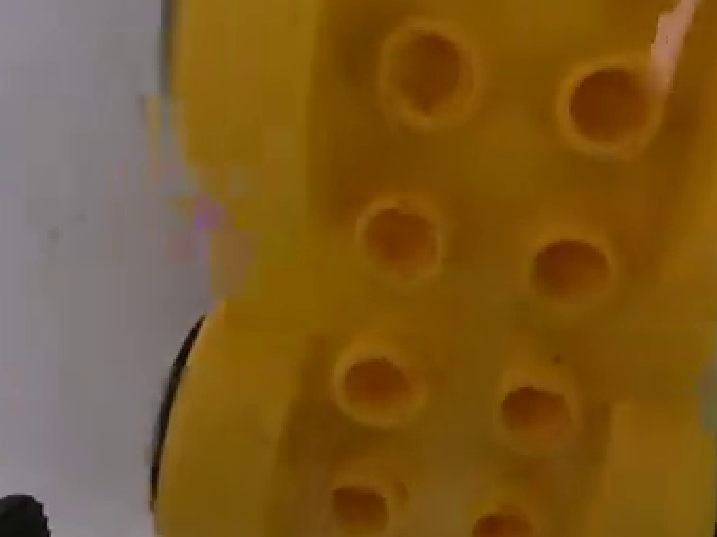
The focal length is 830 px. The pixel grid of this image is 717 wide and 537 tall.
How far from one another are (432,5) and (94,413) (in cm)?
8.0

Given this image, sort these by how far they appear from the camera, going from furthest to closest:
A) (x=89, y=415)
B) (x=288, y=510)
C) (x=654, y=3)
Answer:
(x=89, y=415) > (x=288, y=510) > (x=654, y=3)

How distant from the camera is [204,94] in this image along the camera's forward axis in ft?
0.224

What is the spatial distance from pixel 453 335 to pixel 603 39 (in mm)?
31

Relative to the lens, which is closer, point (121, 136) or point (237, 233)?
point (237, 233)

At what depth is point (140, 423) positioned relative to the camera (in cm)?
12.1

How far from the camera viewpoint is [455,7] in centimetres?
6.8

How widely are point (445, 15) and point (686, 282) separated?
31 millimetres

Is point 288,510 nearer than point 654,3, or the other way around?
point 654,3

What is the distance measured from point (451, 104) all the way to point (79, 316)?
67 mm

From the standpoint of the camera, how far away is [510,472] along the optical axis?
85 mm

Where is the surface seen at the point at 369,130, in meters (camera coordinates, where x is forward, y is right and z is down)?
(0.073, 0.001, -0.012)

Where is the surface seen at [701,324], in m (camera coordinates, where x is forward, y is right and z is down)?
(0.076, 0.032, 0.005)

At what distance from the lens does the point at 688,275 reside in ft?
0.229

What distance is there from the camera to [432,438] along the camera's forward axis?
3.36 inches

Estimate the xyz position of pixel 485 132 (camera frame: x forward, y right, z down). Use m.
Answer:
(0.072, 0.011, -0.012)

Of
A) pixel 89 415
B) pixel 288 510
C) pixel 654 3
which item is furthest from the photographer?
pixel 89 415

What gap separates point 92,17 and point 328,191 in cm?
4.2

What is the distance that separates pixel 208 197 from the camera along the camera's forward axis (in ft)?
0.259

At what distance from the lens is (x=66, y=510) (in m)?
0.130

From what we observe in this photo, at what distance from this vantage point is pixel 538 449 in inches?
3.19

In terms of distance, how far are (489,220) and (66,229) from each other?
60mm

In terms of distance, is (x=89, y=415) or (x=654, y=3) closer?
(x=654, y=3)
